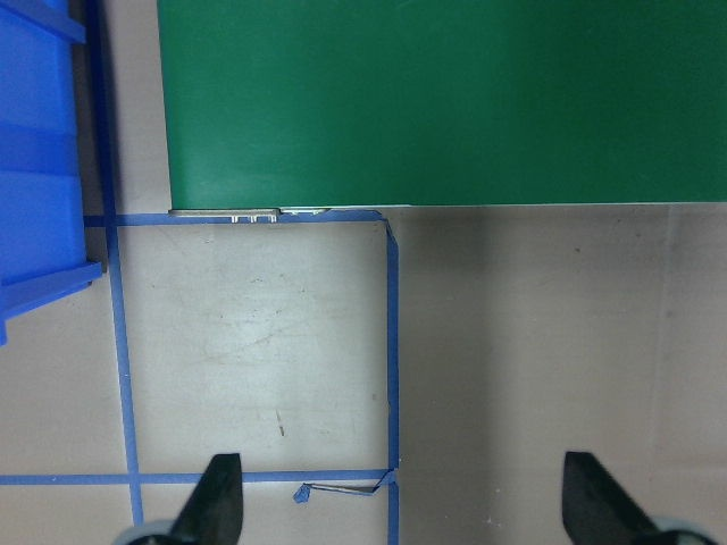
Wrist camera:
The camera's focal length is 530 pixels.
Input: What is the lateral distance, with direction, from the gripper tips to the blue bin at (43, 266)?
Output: Left: 253 mm.
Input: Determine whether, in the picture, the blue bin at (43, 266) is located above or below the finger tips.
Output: Above.
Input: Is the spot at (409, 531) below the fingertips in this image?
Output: Yep.
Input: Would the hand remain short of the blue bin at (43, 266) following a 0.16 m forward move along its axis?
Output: Yep.
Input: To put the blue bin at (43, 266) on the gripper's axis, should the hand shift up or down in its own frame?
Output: Up.
